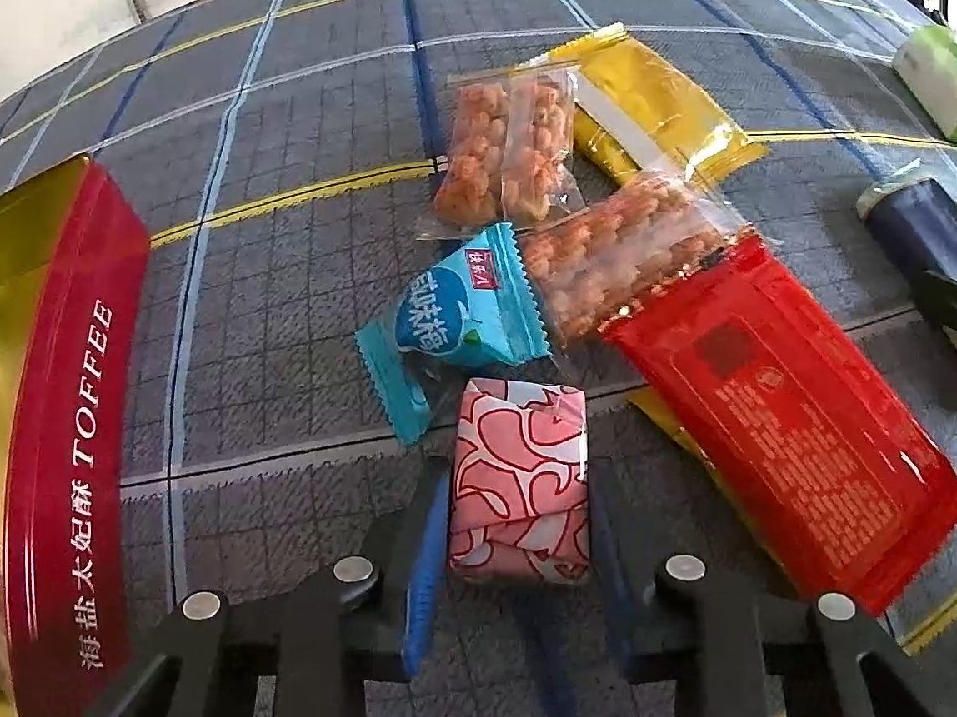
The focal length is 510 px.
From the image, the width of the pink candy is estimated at 0.029 metres.
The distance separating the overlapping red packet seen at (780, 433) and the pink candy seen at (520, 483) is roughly 0.064 metres.
